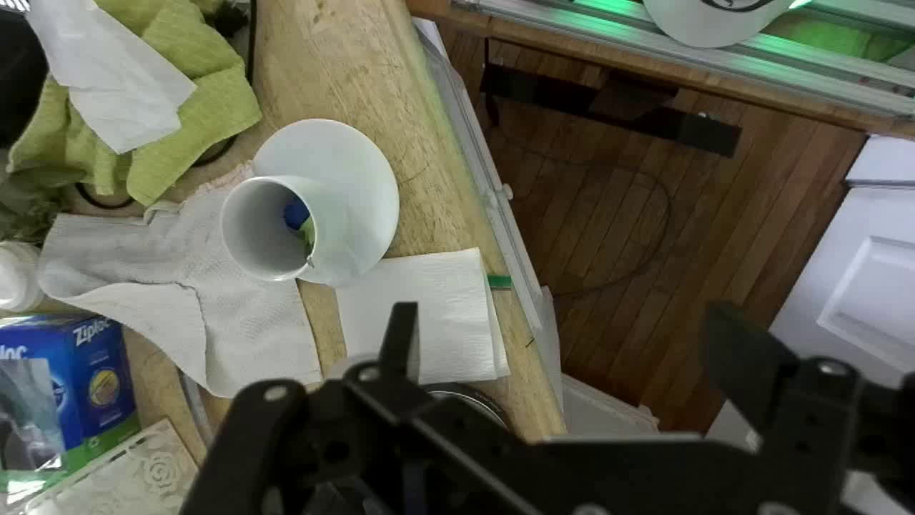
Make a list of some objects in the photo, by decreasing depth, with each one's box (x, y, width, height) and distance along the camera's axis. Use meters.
1. white plastic bottle: [0, 241, 45, 71]; 0.625 m
2. white embossed tile: [26, 419, 171, 96]; 0.592 m
3. blue Ziploc box: [0, 314, 140, 160]; 0.582 m
4. white cloth: [336, 248, 174, 136]; 0.563 m
5. white cloth: [39, 185, 283, 211]; 0.560 m
6. white saucer: [253, 119, 147, 156]; 0.542 m
7. green towel: [8, 0, 253, 205]; 0.539 m
8. blue object: [284, 197, 26, 34]; 0.532 m
9. white cloth: [26, 0, 171, 154]; 0.507 m
10. white mug: [220, 175, 138, 112]; 0.503 m

